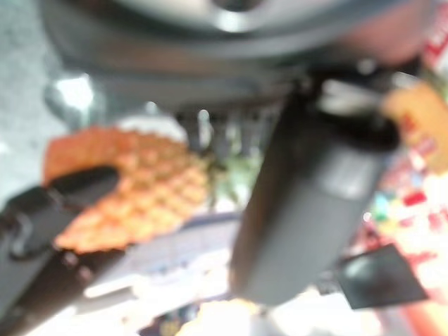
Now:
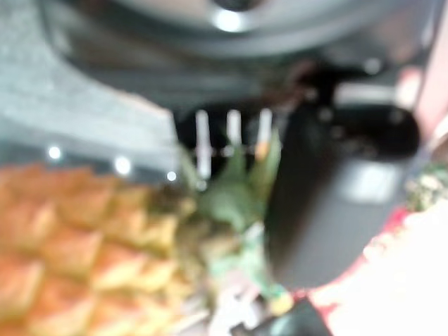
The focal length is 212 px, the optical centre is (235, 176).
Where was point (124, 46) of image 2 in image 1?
on the gripper
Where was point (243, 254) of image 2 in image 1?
moved
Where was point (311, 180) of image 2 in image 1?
on the gripper
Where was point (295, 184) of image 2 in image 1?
on the gripper
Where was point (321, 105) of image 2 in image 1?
on the gripper
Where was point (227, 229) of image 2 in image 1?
moved
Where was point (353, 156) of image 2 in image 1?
on the gripper
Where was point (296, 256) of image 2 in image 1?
on the gripper
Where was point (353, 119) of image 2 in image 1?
on the gripper
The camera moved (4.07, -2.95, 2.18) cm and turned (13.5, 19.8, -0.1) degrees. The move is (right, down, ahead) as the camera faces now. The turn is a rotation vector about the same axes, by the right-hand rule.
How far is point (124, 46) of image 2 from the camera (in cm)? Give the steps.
Same point in image 1: it moves with the camera, so can't triangulate
Depth: about 4.1 cm
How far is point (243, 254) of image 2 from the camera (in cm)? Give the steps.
Same point in image 1: it moved, so can't triangulate
Depth: about 7.5 cm
